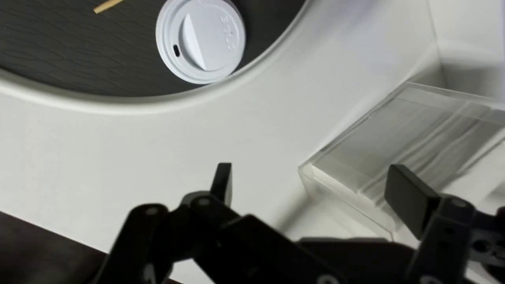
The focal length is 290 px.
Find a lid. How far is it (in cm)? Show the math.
Pixel: (200, 30)
Edges: (156, 42), (244, 42)
Size in pixels = 244 − 156 = 88 px
Real size ≈ 8.8 cm
Depth = focal length × real size ÷ size in pixels = 290 × 8.8 ÷ 88 = 29.0 cm
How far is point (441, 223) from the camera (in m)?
0.095
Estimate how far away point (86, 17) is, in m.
0.239
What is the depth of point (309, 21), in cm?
34.0
